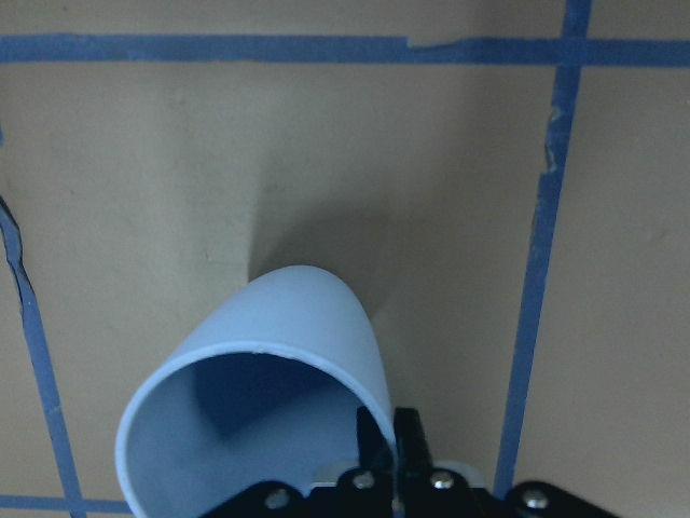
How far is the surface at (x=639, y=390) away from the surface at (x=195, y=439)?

22.2 cm

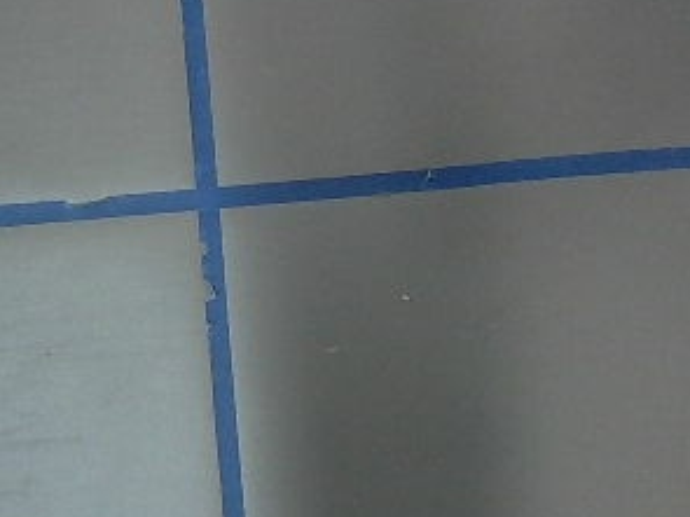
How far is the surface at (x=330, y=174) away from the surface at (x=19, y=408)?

17.9 cm

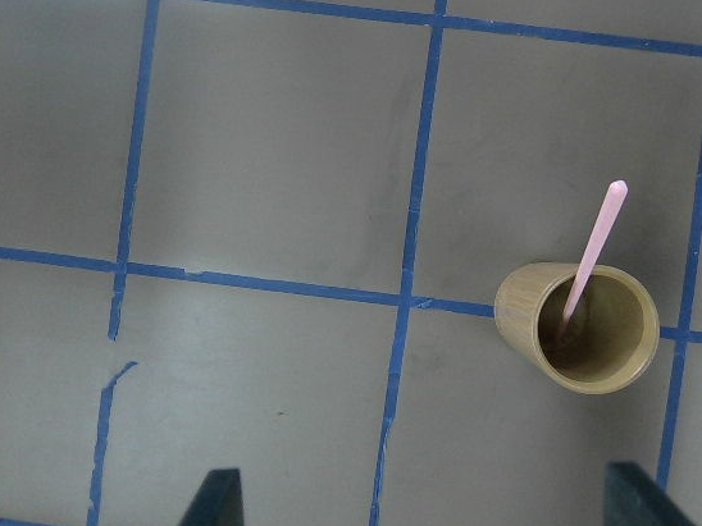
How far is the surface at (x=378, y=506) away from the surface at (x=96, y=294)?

30.6 cm

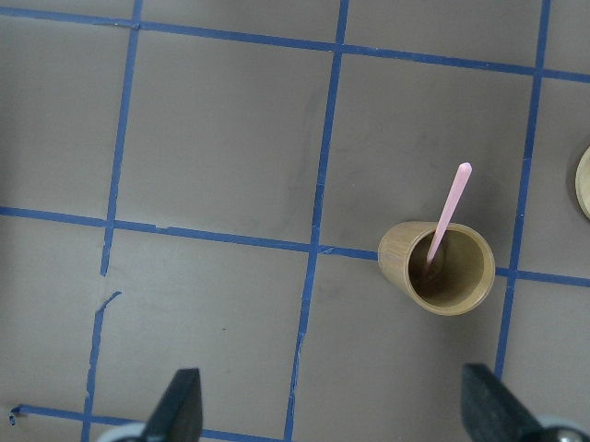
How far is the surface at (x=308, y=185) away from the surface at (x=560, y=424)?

42.1 cm

